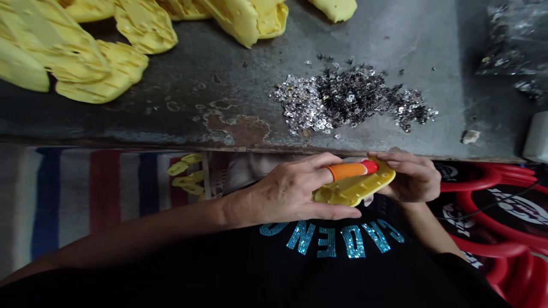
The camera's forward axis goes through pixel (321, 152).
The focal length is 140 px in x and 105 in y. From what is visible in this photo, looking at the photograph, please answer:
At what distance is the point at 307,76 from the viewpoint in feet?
0.81

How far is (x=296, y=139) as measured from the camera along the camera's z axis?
23.2 cm

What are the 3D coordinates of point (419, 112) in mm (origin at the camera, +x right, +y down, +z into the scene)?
(189, -102, 267)

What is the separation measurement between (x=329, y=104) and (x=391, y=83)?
15.2cm

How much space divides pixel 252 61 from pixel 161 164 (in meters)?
1.02

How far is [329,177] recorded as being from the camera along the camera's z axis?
0.437 ft

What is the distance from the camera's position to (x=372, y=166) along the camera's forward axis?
162 mm

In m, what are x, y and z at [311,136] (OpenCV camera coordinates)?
(-0.018, -0.037, 0.236)

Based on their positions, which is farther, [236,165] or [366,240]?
[236,165]

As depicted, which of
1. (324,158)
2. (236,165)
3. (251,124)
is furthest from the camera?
(236,165)

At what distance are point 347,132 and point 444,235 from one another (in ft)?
0.93

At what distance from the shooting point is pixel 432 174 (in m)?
0.14

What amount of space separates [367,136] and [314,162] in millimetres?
145

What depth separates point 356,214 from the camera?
0.14m

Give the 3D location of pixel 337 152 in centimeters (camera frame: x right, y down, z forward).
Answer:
(2.7, -0.1, 24.0)

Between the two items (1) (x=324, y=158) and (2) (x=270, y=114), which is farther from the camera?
(2) (x=270, y=114)

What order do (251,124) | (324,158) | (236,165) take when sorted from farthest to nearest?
(236,165), (251,124), (324,158)

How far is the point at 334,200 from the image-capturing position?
0.18 m

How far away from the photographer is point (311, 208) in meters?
0.14

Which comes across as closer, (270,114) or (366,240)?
(366,240)

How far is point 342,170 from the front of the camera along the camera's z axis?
139 mm

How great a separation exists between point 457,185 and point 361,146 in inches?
21.28

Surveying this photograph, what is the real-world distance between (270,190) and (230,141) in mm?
141
